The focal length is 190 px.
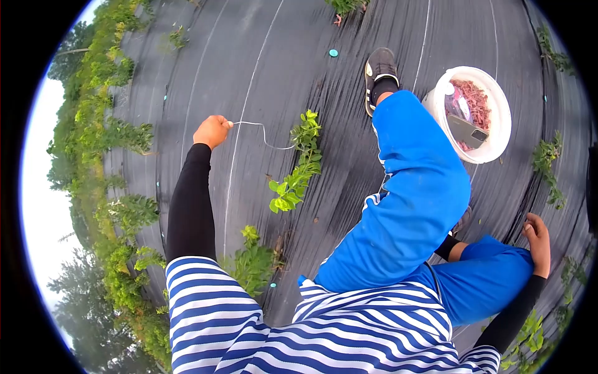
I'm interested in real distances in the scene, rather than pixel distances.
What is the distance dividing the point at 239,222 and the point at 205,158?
0.582m

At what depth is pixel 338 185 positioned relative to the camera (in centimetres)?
67.5

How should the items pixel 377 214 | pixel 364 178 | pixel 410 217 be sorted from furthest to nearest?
1. pixel 364 178
2. pixel 377 214
3. pixel 410 217

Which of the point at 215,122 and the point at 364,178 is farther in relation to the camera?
the point at 364,178

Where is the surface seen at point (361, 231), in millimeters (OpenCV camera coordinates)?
(83, 69, 307)

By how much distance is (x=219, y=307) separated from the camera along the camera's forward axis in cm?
19.2

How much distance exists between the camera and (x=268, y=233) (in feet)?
2.669

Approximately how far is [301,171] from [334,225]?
1.014 feet

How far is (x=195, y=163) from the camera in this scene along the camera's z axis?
1.005 ft

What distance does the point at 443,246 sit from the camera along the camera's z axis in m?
0.489

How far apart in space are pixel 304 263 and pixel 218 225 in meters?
0.530

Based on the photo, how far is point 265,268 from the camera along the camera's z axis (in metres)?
0.718

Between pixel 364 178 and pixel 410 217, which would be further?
pixel 364 178

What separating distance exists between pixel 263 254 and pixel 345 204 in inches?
13.50

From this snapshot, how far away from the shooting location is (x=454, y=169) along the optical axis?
19.0 centimetres

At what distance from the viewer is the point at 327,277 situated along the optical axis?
382mm

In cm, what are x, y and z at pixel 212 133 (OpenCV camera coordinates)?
(-20.8, -12.0, 35.1)

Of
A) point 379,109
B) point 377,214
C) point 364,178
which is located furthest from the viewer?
point 364,178

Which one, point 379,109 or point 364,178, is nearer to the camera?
point 379,109

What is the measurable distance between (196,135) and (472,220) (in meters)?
0.920

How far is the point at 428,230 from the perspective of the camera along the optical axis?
213mm

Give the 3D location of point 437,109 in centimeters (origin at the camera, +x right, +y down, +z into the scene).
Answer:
(29.3, -18.9, 34.3)

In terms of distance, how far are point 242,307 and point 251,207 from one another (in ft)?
2.016
